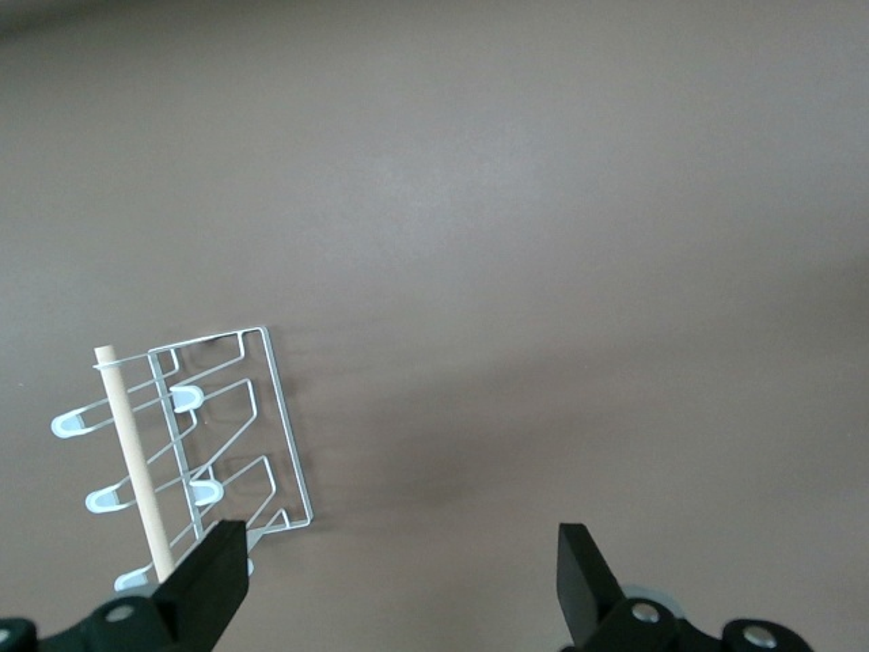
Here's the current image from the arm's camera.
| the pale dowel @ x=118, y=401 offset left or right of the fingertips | left 9.5 inches |
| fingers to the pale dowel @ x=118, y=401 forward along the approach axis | 9.6 inches |
